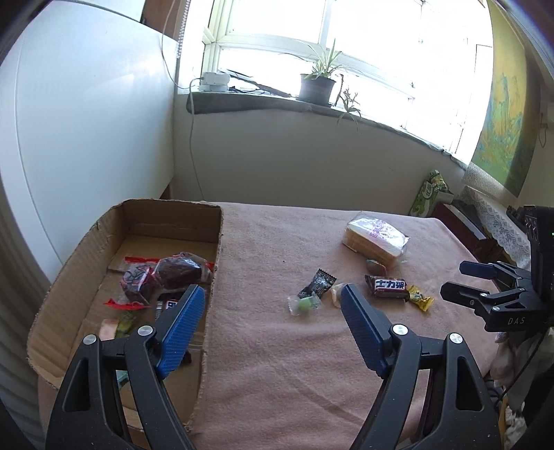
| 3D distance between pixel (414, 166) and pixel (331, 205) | 486 mm. |
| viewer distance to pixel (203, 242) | 297 mm. |
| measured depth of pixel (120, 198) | 366 mm. |
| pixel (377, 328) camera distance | 72 mm. |
